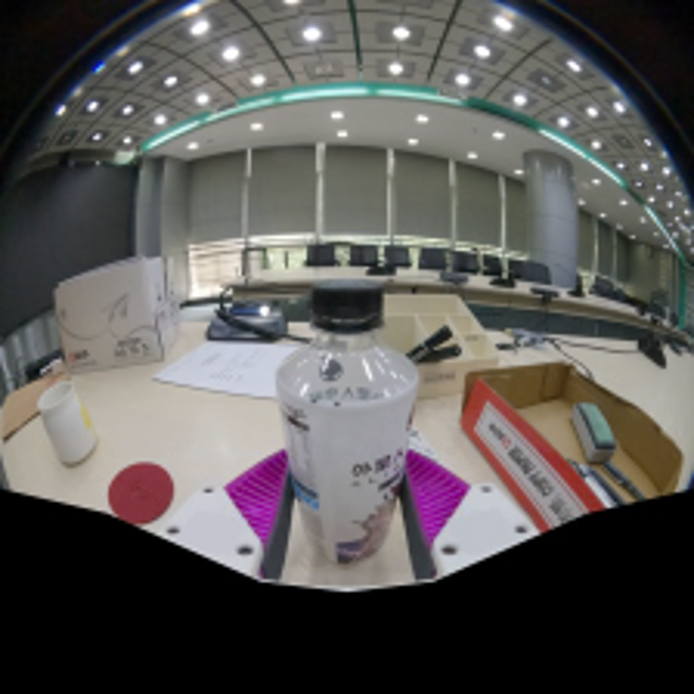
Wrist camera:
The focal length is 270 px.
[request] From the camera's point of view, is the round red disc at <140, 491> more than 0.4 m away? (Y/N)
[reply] N.
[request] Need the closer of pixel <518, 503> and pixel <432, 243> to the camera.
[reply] Pixel <518, 503>.
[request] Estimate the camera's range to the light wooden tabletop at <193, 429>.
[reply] 0.29 m.
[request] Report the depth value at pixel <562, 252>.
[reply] 2.99 m.
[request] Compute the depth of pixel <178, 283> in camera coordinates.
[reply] 4.21 m.
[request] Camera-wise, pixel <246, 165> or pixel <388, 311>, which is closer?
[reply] Pixel <388, 311>.
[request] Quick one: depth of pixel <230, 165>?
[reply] 3.99 m.
